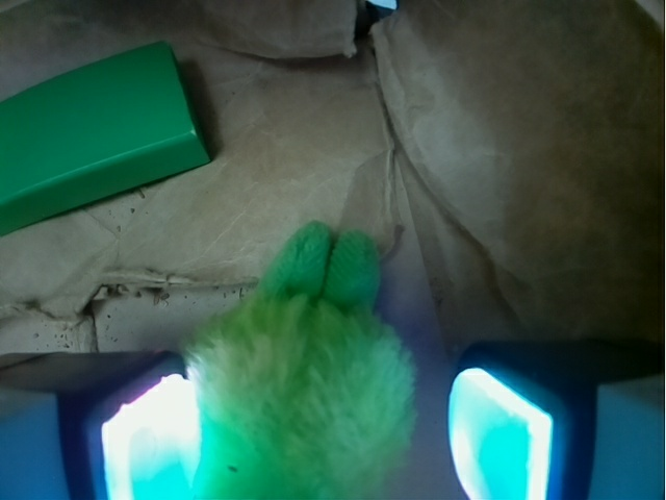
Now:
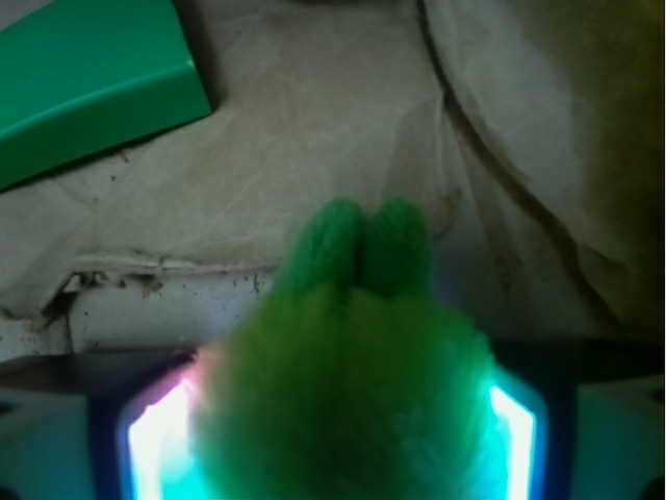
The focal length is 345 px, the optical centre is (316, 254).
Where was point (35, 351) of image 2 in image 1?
[66, 345]
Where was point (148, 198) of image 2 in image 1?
[159, 228]
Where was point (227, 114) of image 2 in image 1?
[222, 162]
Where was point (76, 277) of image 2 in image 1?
[104, 288]
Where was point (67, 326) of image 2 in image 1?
[93, 326]
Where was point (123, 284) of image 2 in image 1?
[139, 295]
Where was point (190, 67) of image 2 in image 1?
[193, 134]
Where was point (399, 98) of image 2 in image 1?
[356, 152]
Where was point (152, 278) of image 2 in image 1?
[161, 290]
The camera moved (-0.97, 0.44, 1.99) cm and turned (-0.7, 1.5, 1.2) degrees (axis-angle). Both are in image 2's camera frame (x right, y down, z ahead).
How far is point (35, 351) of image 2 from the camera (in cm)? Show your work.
In image 1: (66, 345)
Lens distortion: too large to triangulate
Estimated depth ≈ 6.7 cm
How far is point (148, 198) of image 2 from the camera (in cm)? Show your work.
In image 1: (159, 228)
Lens distortion: small
Corrected for the turn = (159, 228) rotated by (0.7, -1.5, -1.2) degrees = (147, 227)
Parallax in y = 227 - 198 = 29 px
Pixels from centre = 227 - 254 = -27 px
Depth = (focal length × move down - pixels from centre × move ahead) / parallax = (345 × 0.44 - (-27) × 1.99) / 29 = (151.8 - (-53.73)) / 29 = 205.53 / 29 = 7.1 cm
